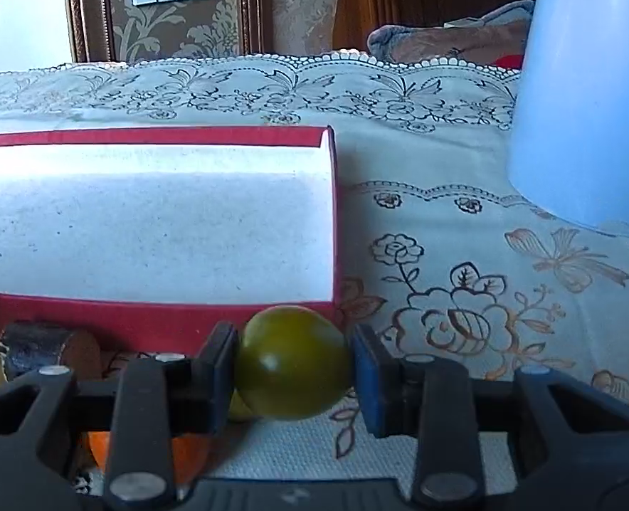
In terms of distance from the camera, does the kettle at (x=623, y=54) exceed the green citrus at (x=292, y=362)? yep
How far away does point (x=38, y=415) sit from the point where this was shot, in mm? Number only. 71
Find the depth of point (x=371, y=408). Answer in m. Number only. 0.106
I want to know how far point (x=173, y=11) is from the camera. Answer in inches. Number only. 36.9
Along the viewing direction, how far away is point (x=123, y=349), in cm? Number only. 22.2
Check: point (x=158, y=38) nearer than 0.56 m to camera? nope
